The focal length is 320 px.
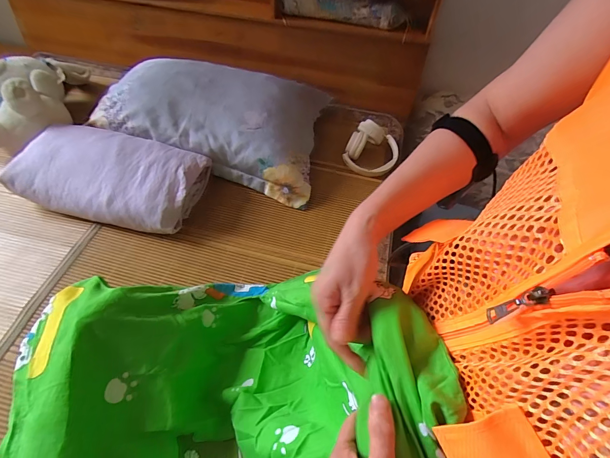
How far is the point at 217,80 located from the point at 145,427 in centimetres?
86.0

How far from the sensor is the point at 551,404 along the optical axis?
7.41 inches

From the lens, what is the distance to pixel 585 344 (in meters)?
0.17

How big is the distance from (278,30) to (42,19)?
877 millimetres

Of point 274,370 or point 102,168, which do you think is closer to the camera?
point 274,370

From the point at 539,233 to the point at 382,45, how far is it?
99.8 cm

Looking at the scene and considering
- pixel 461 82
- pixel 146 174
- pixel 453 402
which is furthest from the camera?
pixel 461 82

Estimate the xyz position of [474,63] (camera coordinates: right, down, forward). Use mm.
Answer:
(629, -614, 1202)

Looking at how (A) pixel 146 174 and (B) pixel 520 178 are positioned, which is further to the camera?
(A) pixel 146 174

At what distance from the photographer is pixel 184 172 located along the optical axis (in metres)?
0.81

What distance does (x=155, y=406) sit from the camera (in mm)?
508

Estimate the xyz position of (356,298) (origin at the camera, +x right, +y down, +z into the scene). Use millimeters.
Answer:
(47, 63, 294)

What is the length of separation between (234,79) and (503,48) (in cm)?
97.2

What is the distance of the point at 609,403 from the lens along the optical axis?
161mm

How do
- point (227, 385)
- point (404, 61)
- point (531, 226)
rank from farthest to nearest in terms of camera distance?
1. point (404, 61)
2. point (227, 385)
3. point (531, 226)

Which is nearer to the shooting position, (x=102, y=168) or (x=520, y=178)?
(x=520, y=178)

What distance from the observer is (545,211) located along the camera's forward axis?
19.8cm

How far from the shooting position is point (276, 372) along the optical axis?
1.948 ft

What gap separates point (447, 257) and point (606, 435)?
141mm

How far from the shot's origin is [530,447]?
20.2 centimetres

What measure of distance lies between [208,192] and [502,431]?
2.726 feet

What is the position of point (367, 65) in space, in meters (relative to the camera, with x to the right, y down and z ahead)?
(0.200, -0.527, 1.043)

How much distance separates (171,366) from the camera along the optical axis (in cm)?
54.1
